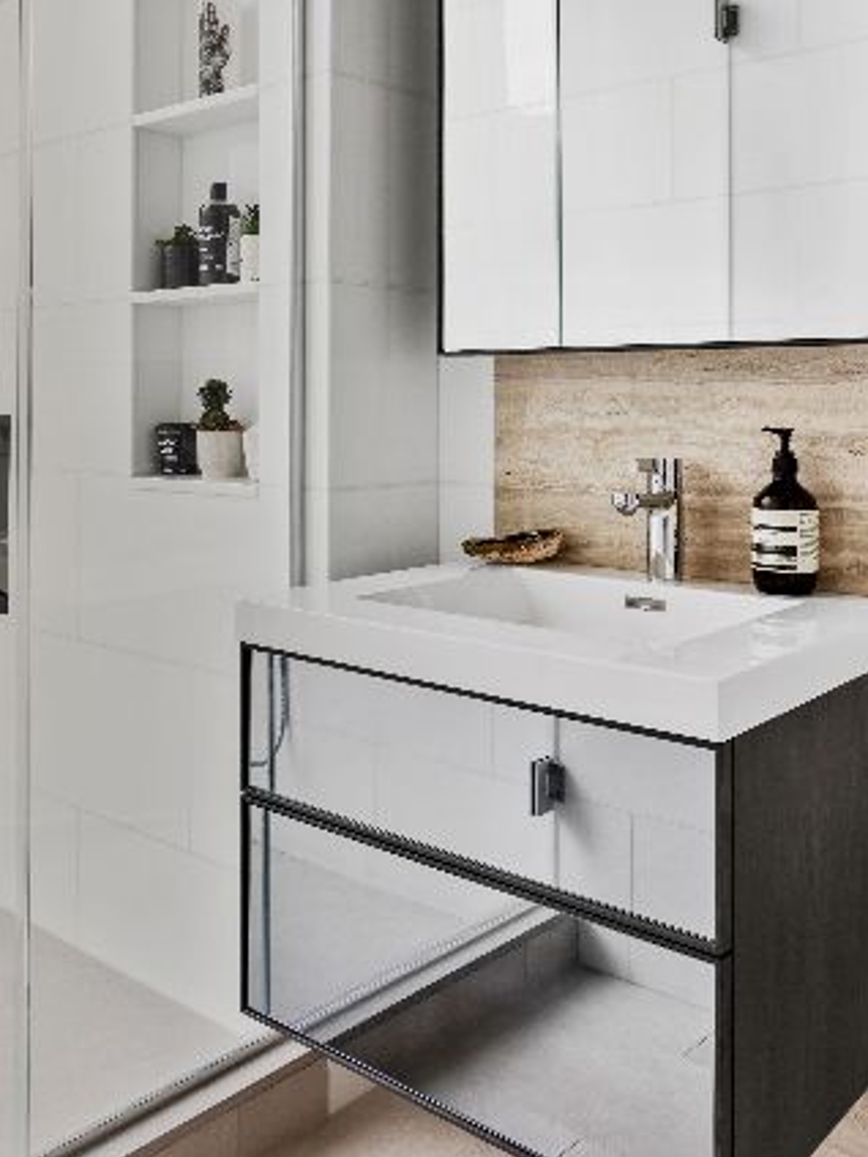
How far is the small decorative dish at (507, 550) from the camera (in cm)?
182.0
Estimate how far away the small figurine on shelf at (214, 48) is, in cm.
181.7
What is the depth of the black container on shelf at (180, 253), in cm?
177.9
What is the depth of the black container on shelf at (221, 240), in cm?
181.8
